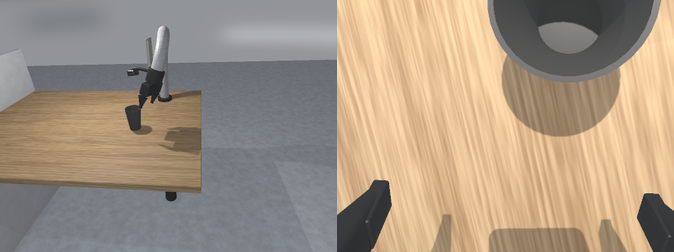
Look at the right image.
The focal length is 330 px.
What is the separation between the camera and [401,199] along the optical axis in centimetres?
31.9

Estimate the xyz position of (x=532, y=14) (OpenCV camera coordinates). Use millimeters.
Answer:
(20, -82, 238)

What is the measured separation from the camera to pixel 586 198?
11.20 inches

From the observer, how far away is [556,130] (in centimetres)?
27.8

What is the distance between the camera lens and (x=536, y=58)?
18.6cm

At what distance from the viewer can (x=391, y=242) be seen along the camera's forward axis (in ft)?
1.084

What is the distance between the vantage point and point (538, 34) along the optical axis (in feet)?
0.831

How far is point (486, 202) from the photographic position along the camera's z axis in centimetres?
30.3

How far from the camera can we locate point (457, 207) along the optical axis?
309 millimetres

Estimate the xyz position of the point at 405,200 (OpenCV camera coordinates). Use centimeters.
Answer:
(-9.4, 7.0, 31.8)

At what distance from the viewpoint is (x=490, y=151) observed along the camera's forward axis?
0.293m
